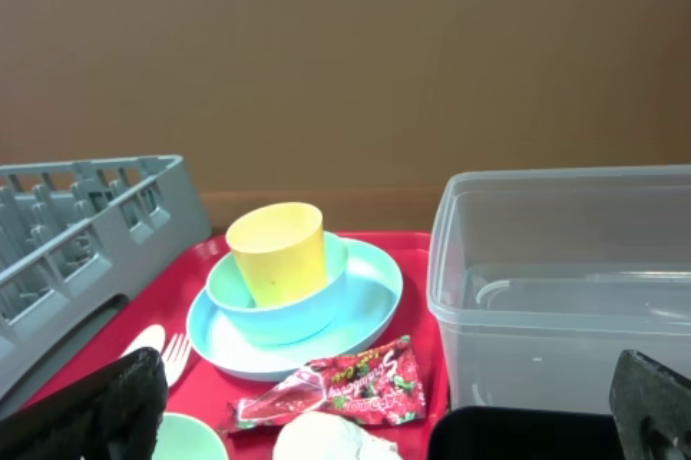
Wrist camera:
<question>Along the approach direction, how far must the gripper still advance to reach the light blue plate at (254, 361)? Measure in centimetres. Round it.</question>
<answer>19 cm or so.</answer>
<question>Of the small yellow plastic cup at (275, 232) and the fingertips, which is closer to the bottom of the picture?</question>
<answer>The fingertips are nearer the bottom of the picture than the small yellow plastic cup at (275, 232).</answer>
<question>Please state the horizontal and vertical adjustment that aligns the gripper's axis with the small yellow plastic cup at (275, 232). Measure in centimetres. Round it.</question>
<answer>To center the small yellow plastic cup at (275, 232) on the tool axis, the gripper moves 9 cm left and 10 cm down.</answer>
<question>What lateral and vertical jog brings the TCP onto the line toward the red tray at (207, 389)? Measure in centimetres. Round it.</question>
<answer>13 cm left and 20 cm down, roughly.</answer>
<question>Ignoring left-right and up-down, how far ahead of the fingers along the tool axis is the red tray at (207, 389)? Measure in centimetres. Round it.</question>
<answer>18 cm forward.</answer>
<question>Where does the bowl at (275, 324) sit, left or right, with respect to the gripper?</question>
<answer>Left, that's it.</answer>
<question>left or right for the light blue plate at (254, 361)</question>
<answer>Easy: left.</answer>
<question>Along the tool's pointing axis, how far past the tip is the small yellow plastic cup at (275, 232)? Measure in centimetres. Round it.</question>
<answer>The small yellow plastic cup at (275, 232) is 24 cm ahead.</answer>
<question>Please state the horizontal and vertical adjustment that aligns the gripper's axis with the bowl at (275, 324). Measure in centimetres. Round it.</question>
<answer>To center the bowl at (275, 324) on the tool axis, the gripper moves 9 cm left and 16 cm down.</answer>
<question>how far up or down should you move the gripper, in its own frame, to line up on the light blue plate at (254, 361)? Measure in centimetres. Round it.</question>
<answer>The up/down move of the end effector in its own frame that lines it up with the light blue plate at (254, 361) is 18 cm down.</answer>
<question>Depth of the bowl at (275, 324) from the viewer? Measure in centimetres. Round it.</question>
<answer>The camera is 35 cm from the bowl at (275, 324).</answer>
